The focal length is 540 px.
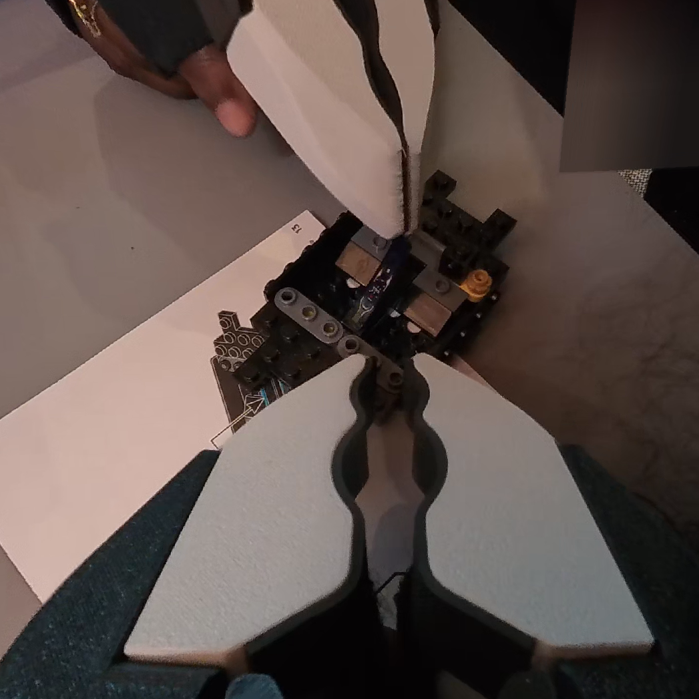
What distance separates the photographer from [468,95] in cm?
21.3

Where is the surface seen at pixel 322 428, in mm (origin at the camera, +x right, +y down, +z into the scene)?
(-5, 16, 101)

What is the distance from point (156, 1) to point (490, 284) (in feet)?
0.37

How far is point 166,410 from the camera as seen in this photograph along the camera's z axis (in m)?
0.16

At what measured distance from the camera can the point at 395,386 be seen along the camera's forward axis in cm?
15.4

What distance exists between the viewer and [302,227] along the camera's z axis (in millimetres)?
187

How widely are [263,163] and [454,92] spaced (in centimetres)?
8.0

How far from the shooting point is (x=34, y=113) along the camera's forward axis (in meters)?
0.21

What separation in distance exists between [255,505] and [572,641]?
1.92 inches

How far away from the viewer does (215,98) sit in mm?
156

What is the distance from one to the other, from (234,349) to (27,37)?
158 millimetres

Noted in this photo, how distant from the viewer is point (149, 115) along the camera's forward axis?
0.685 ft

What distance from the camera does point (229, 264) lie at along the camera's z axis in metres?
0.18

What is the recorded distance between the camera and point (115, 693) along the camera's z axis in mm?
59

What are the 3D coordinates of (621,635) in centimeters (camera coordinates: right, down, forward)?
(3.3, 3.5, 5.9)

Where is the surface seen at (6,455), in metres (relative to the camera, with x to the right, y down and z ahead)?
(-0.095, 0.031, 0.156)
